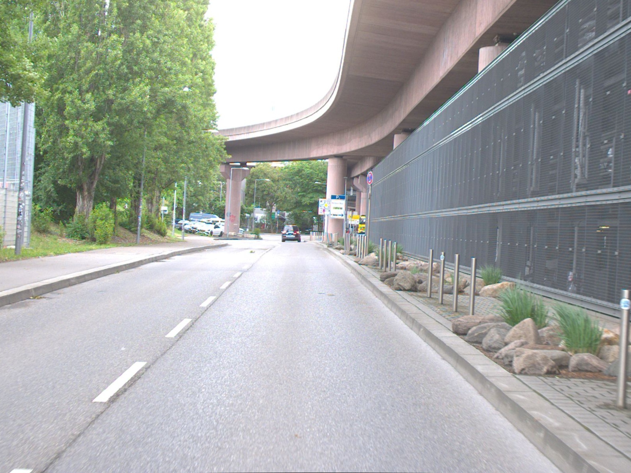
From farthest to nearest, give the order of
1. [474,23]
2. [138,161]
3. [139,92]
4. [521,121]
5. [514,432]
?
[138,161], [139,92], [474,23], [521,121], [514,432]

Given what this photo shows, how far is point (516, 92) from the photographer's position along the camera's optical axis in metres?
34.4

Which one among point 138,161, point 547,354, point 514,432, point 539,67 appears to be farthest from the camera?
point 138,161

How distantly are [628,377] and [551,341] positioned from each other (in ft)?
7.39

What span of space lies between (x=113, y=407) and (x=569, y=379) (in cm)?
414

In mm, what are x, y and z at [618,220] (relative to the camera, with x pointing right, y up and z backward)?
(4890, 249, -21797)

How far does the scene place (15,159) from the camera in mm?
49579

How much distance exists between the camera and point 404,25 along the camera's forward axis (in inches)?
2405

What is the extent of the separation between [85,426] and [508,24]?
33.6 m

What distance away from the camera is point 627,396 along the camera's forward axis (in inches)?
449

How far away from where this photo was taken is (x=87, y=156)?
205 ft

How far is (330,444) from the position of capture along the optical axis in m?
9.45

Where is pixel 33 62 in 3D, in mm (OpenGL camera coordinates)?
(-7147, 4368, -34166)

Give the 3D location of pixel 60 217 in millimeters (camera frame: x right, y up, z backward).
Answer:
(-11946, 890, -63308)

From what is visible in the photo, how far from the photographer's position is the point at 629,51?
71.1 ft

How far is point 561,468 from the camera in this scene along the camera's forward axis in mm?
8628

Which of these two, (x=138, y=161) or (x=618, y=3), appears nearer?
(x=618, y=3)

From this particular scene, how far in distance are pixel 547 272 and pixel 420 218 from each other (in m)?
36.3

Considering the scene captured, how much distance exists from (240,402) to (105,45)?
5157 cm

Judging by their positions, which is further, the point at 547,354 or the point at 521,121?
the point at 521,121

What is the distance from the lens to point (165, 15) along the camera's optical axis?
62.6 meters

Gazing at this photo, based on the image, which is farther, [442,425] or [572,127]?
[572,127]

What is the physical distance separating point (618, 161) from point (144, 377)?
11.4 m
